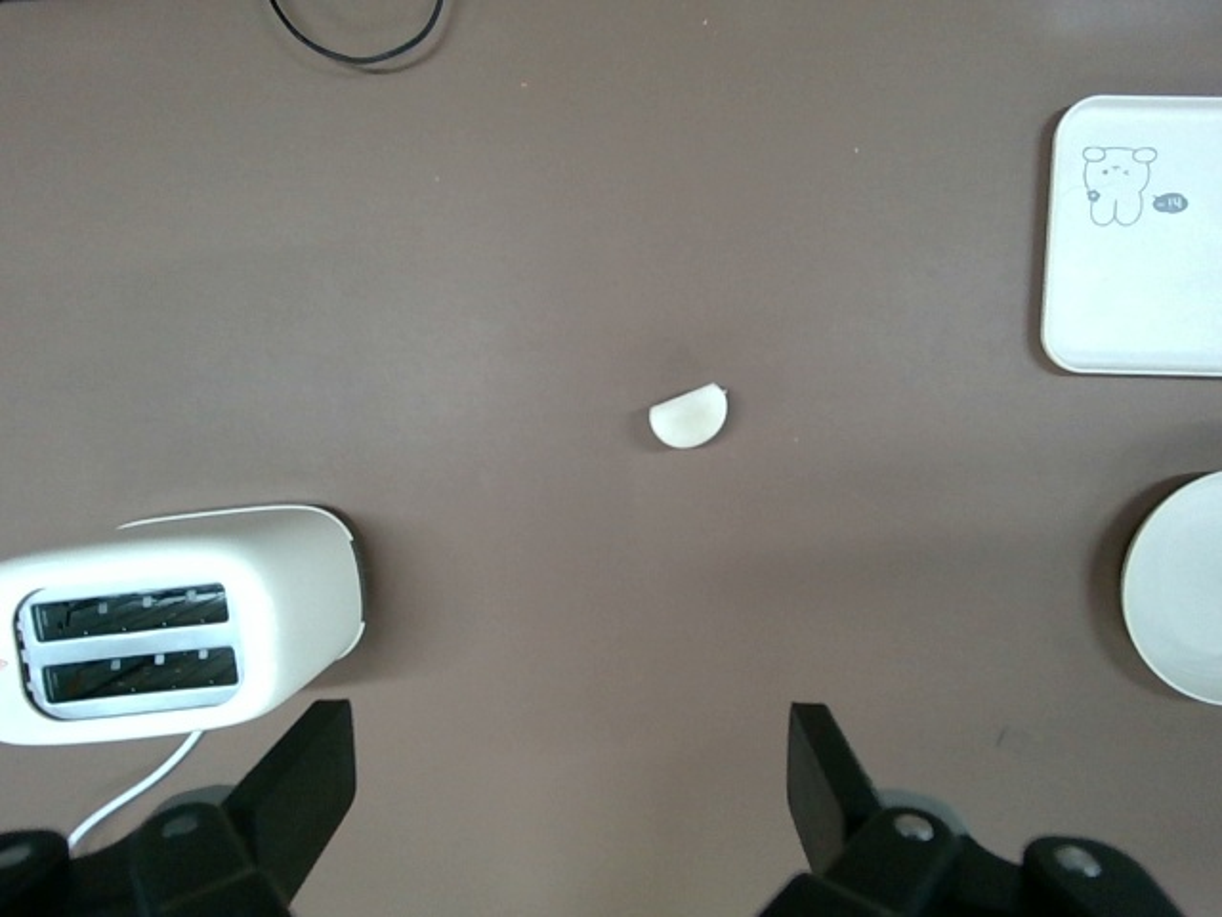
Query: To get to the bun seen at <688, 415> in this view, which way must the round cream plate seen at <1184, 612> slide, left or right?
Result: left
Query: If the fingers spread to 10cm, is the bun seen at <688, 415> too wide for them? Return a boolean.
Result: false
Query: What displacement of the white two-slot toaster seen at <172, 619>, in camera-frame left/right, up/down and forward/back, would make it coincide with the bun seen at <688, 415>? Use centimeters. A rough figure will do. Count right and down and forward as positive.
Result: [37, -15, 8]
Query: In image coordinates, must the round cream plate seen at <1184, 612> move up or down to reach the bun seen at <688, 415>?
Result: up
